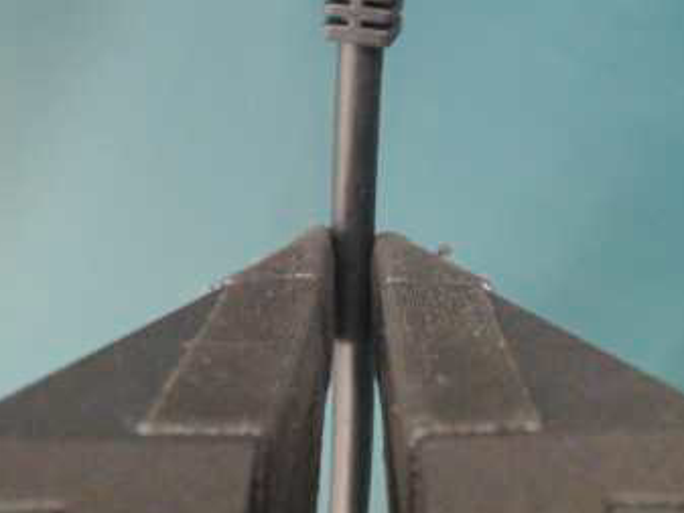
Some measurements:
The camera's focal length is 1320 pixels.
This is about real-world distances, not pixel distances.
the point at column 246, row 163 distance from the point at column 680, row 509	23.8 cm.
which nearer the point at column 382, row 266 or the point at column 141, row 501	The point at column 141, row 501.
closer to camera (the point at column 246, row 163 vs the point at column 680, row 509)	The point at column 680, row 509.
